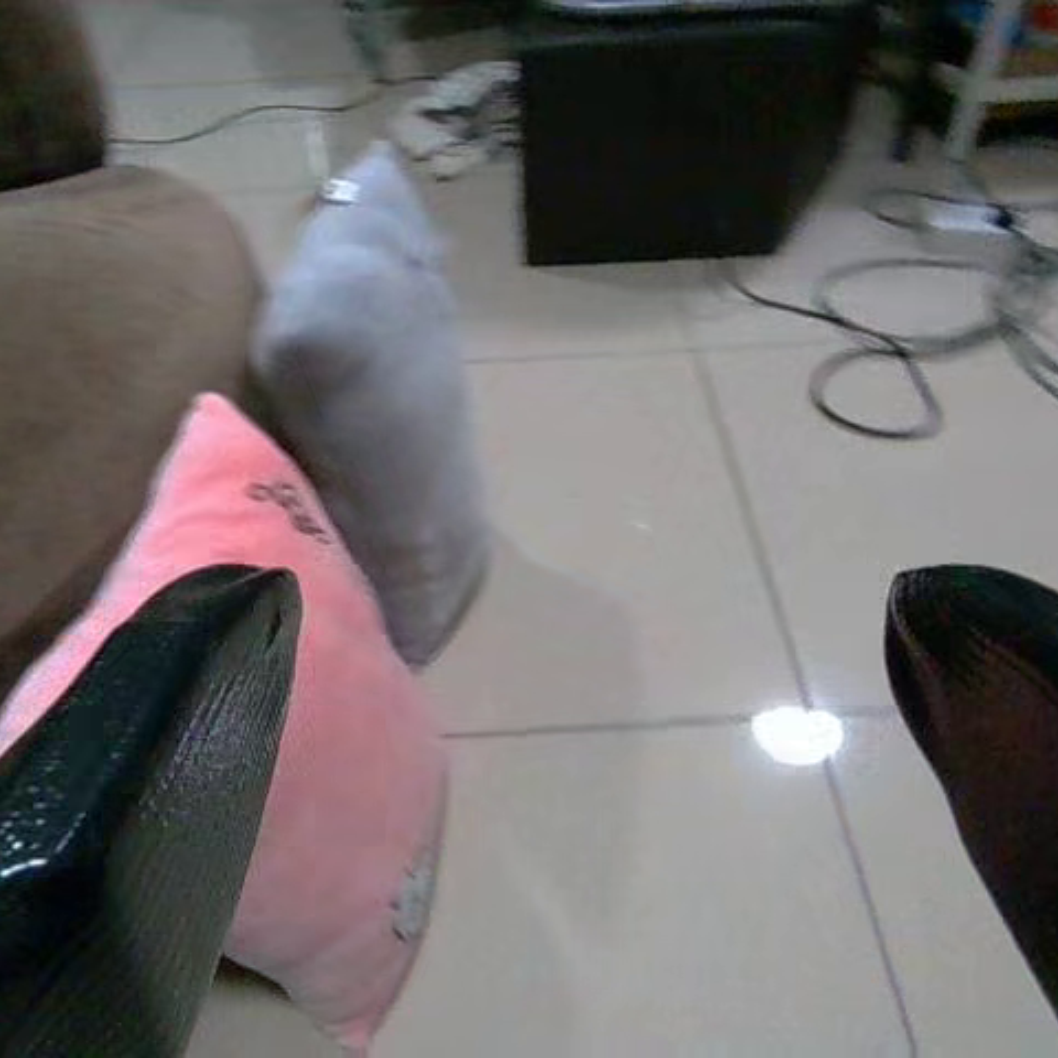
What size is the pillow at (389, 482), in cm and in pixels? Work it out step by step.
Physical span ≈ 39.5 cm
Edges: (321, 208), (433, 655)
Span in pixels = √((433 − 321)² + (655 − 208)²) = 461 px
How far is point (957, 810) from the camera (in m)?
0.092
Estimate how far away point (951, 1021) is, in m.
0.608
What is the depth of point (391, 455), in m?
0.654
